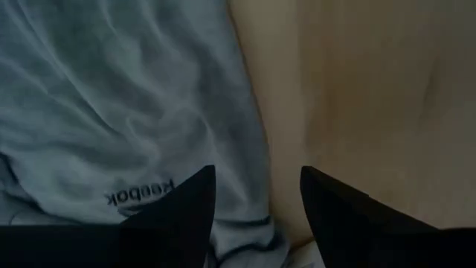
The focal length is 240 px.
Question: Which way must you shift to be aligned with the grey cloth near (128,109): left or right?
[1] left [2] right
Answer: 1

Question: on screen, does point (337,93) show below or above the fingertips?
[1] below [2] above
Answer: 2

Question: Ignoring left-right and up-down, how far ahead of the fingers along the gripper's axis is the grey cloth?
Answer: 1.7 centimetres

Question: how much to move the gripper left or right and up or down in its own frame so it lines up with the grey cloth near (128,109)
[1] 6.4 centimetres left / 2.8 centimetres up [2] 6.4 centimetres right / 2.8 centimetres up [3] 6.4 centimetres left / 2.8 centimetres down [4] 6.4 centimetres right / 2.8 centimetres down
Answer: 1

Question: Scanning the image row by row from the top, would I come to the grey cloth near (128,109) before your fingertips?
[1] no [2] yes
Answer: 2

